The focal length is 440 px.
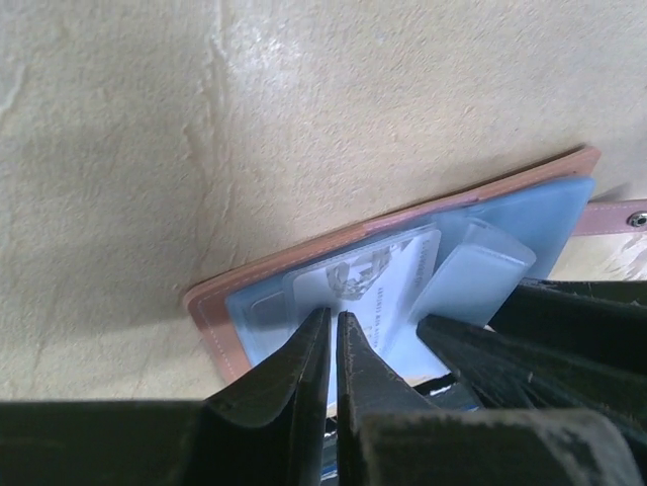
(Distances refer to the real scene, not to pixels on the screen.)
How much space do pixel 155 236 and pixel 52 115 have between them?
1.43 inches

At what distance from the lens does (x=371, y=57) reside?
9.9 centimetres

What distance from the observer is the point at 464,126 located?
0.127 meters

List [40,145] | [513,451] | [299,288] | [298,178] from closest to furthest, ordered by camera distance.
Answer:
[513,451] → [40,145] → [298,178] → [299,288]

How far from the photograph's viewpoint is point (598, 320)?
0.466ft

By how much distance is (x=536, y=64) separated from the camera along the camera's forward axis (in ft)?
0.399

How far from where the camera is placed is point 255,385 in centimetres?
8.3

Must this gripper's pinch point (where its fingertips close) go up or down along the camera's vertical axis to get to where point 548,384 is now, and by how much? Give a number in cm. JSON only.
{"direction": "down", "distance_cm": 1.8}

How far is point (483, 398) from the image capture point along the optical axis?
0.496 feet

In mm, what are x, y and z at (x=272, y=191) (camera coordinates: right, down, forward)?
(-13, -13, 115)

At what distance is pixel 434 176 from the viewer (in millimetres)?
138

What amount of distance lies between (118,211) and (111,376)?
66mm

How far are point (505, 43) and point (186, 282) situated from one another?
109 millimetres

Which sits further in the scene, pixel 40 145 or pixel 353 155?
pixel 353 155

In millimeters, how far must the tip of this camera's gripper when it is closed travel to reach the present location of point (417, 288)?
35

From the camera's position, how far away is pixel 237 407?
0.070 metres

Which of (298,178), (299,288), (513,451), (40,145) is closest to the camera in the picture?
(513,451)

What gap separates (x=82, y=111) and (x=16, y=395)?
92mm

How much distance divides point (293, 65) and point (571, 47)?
0.087 metres

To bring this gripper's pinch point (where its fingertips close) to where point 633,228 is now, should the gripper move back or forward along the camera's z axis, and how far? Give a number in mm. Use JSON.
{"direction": "forward", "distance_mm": 56}

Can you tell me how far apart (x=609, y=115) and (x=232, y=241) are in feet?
0.472

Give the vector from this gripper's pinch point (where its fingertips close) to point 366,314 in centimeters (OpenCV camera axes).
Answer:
(1.2, 0.0, 1.0)

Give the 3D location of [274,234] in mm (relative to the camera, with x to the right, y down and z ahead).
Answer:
(-14, -2, 127)

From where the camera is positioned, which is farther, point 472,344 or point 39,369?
point 472,344

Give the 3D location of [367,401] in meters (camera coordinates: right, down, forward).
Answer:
(0.008, 0.027, 0.074)

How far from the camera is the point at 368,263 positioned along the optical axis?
14.1cm

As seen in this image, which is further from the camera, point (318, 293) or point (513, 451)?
point (318, 293)
